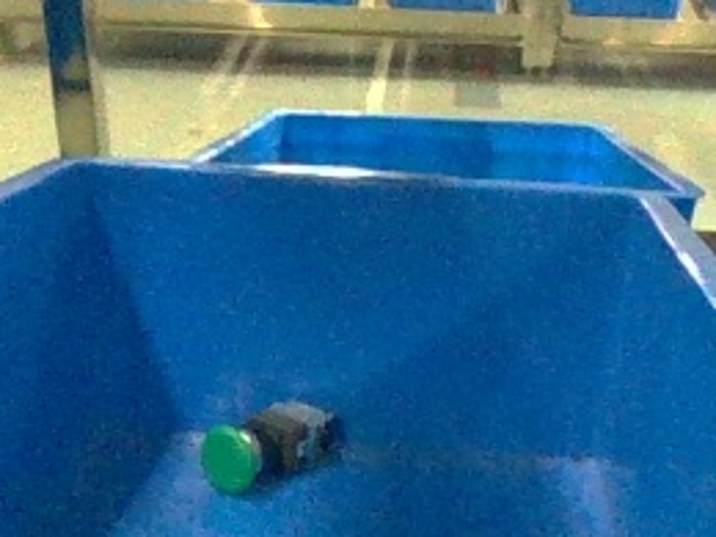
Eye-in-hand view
Q: What's the depth of the spot at pixel (609,323) in this frame?
A) 1081 mm
B) 386 mm
C) 646 mm
A: C)
Q: How far do you reckon the spot at pixel (174,403) is from the green button @ (265,450)?
A) 69 mm
B) 49 mm
C) 139 mm
D) 98 mm
A: D)
Q: Find the depth of the spot at pixel (609,414).
A) 647 mm
B) 329 mm
C) 85 mm
D) 167 mm
A: A)
Q: Give me the depth of the green button @ (265,450).
A) 338 mm
B) 618 mm
C) 1130 mm
D) 185 mm
A: B)
Q: What's the distance from my viewpoint to the spot at pixel (274,386)?
A) 301 mm
B) 453 mm
C) 682 mm
D) 1027 mm
A: C)
Q: What distance separates the spot at pixel (554,441) from the camera?
A) 1261 mm
B) 354 mm
C) 668 mm
A: C)
